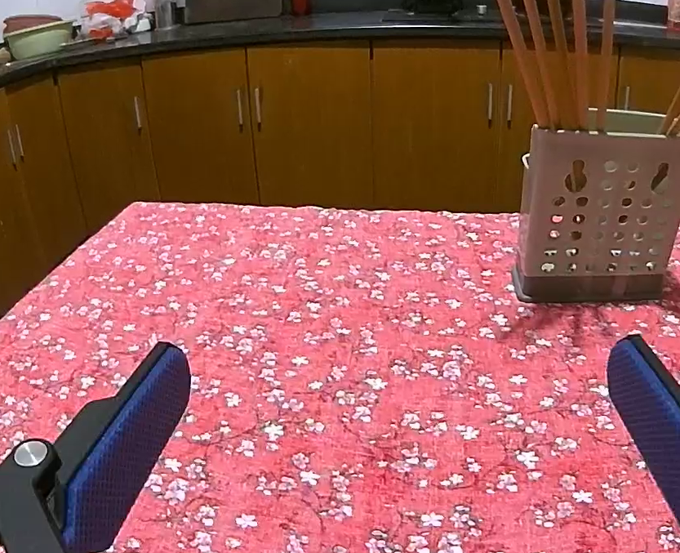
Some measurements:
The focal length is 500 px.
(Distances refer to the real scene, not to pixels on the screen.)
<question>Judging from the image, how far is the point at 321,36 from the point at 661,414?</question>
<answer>approximately 1.43 meters</answer>
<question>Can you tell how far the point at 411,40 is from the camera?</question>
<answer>approximately 1.29 meters</answer>
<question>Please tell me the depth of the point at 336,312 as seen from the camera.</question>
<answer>approximately 0.39 meters</answer>
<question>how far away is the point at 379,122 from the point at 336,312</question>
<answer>approximately 1.16 meters</answer>
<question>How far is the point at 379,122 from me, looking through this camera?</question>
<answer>approximately 1.44 meters</answer>
